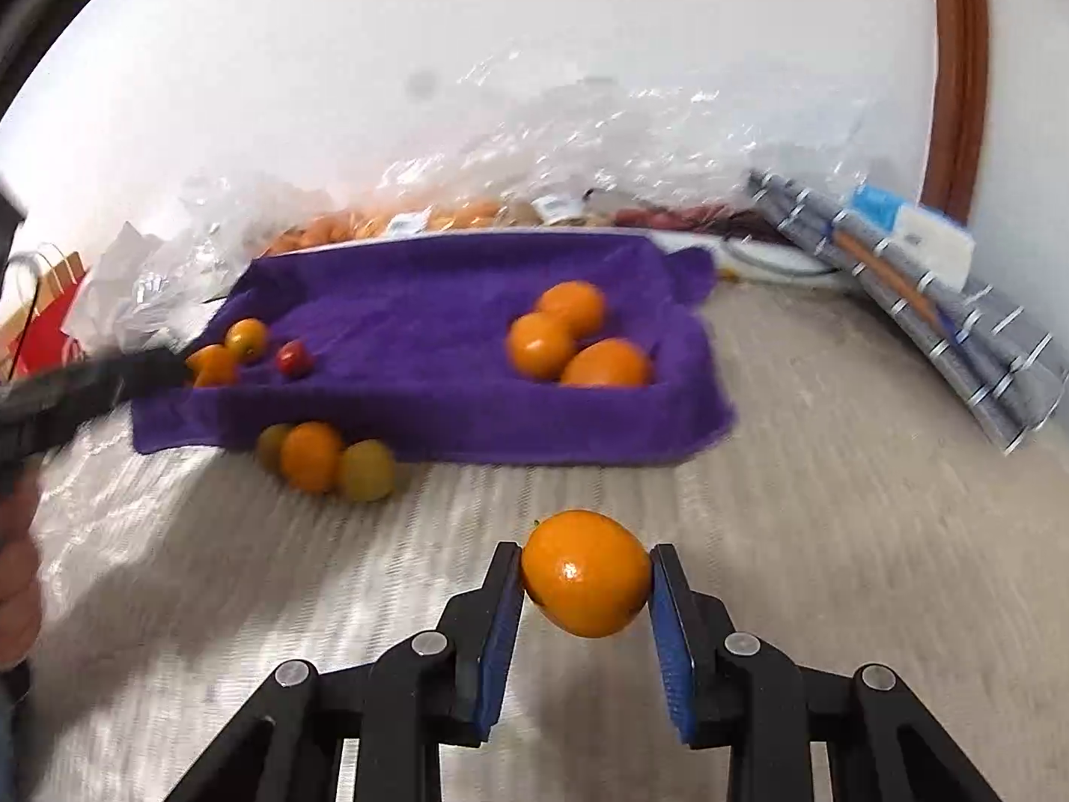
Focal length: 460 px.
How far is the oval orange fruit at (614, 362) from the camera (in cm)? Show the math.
Actual span ≈ 3.6 cm
Opposite edges: (570, 362), (650, 362)
Apparent span = 650 − 570 = 80 px
Distance from the camera = focal length × actual span ÷ apparent span = 460 × 3.6 ÷ 80 = 20.7 cm
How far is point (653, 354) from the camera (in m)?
0.216
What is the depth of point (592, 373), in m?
0.199
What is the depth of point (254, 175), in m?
0.323
